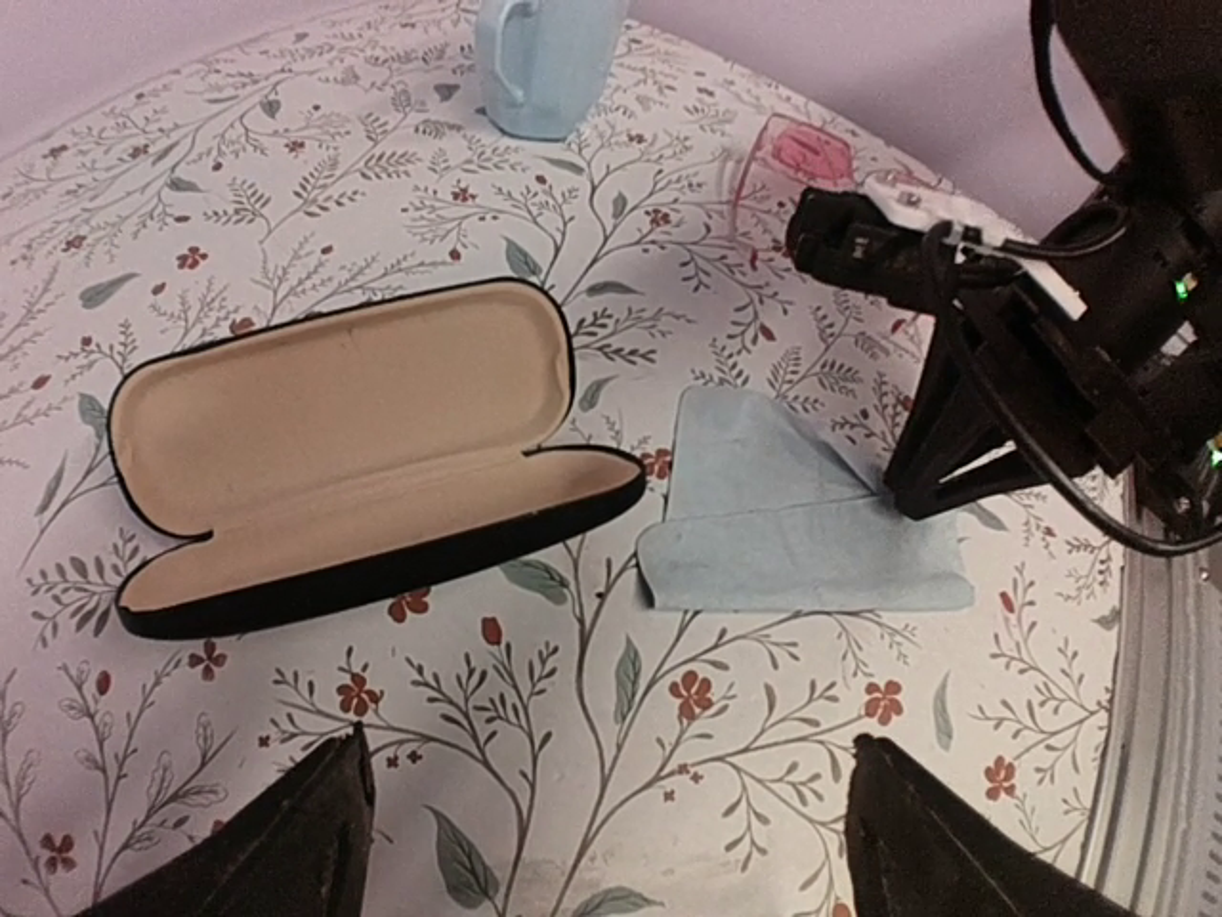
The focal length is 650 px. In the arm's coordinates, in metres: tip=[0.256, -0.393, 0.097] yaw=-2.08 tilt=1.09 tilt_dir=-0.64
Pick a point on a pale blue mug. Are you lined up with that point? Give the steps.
Pale blue mug: pixel (545, 52)
Where the gripper would land if lowered straight down: (536, 815)
Error right in the picture ≈ -0.027 m
Error up in the picture ≈ 0.336 m
Picture right, in the arm's axes = (cos(yaw), sin(yaw)) = (cos(-2.08), sin(-2.08)) = (-0.487, -0.873)
Picture up, in the arm's axes = (-sin(yaw), cos(yaw)) = (0.873, -0.487)
Move = error right · picture right + error up · picture up = -0.027 · (-0.487, -0.873) + 0.336 · (0.873, -0.487) = (0.306, -0.140) m
Target = tip + move = (0.256, -0.393) + (0.306, -0.140) = (0.562, -0.533) m
Distance to move = √(0.306² + (-0.140)²) = 0.337 m
Lined up (within 0.02 m)? 0.337 ≥ 0.02, so no
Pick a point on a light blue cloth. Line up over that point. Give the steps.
Light blue cloth: pixel (778, 526)
Where the gripper would land if lowered straight down: (536, 815)
Error right in the picture ≈ 0.087 m
Error up in the picture ≈ 0.105 m
Picture right, in the arm's axes = (cos(yaw), sin(yaw)) = (cos(-2.08), sin(-2.08)) = (-0.487, -0.873)
Picture up, in the arm's axes = (-sin(yaw), cos(yaw)) = (0.873, -0.487)
Move = error right · picture right + error up · picture up = 0.087 · (-0.487, -0.873) + 0.105 · (0.873, -0.487) = (0.049, -0.127) m
Target = tip + move = (0.256, -0.393) + (0.049, -0.127) = (0.305, -0.520) m
Distance to move = √(0.049² + (-0.127)²) = 0.136 m
Lined up already (within 0.02 m)? 0.136 ≥ 0.02, so no
